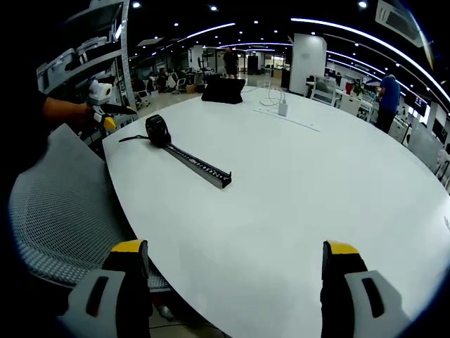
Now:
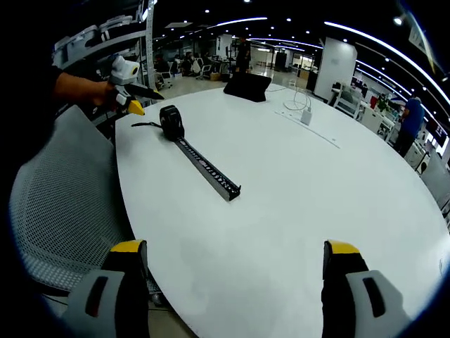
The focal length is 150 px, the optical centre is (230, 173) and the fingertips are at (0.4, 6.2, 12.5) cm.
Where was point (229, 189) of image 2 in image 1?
[221, 177]
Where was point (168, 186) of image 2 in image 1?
[162, 186]
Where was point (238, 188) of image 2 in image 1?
[228, 175]
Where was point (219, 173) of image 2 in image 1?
[209, 166]
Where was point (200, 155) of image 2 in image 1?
[188, 154]
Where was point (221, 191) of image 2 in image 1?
[214, 180]
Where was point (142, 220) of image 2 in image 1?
[141, 220]
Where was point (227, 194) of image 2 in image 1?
[219, 182]
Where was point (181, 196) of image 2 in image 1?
[176, 192]
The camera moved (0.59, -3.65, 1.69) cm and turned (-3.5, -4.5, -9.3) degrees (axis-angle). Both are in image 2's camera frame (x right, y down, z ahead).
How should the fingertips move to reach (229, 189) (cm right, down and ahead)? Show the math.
In image 1: (221, 177)
Lens distortion: small
With the camera's turn undone = (221, 177) rotated by (3.5, 4.5, 9.3) degrees = (233, 167)
Parallax in y = 167 − 189 = -22 px
Pixels from centre = 167 − 173 = -6 px
Depth = (focal length × move down − pixels from centre × move ahead) ÷ parallax = (150 × (-3.65) − (-6) × 1.69) ÷ (-22) = (-547.5 − (-10.14)) ÷ (-22) = -537.36 ÷ (-22) = 24.4 cm
Right of the camera = (x − centre x) × depth ÷ focal length = (229 − 230) × 24.4 ÷ 150 = -0.2 cm
Down from the camera = (y − centre y) × depth ÷ focal length = (189 − 173) × 24.4 ÷ 150 = 2.6 cm
From the fingertips = (right, down, depth) − fingertips = (-0.2, 2.6, 24.4) − (0.4, 6.2, 12.5) = (-0.6, -3.6, 11.9) cm
Would closing now pinch that exact spot? no
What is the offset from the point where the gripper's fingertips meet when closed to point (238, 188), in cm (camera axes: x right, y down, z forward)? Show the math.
In image 1: (228, 175)
Lens distortion: small
With the camera's turn undone = (228, 175) rotated by (3.5, 4.5, 9.3) degrees = (240, 166)
Parallax in y = 166 − 188 = -22 px
Pixels from centre = 166 − 173 = -7 px
Depth = (focal length × move down − pixels from centre × move ahead) ÷ parallax = (150 × (-3.65) − (-7) × 1.69) ÷ (-22) = (-547.5 − (-11.83)) ÷ (-22) = -535.67 ÷ (-22) = 24.3 cm
Right of the camera = (x − centre x) × depth ÷ focal length = (238 − 230) × 24.3 ÷ 150 = 1.3 cm
Down from the camera = (y − centre y) × depth ÷ focal length = (188 − 173) × 24.3 ÷ 150 = 2.4 cm
From the fingertips = (right, down, depth) − fingertips = (1.3, 2.4, 24.3) − (0.4, 6.2, 12.5) = (0.9, -3.8, 11.8) cm
Would closing now pinch that exact spot? no
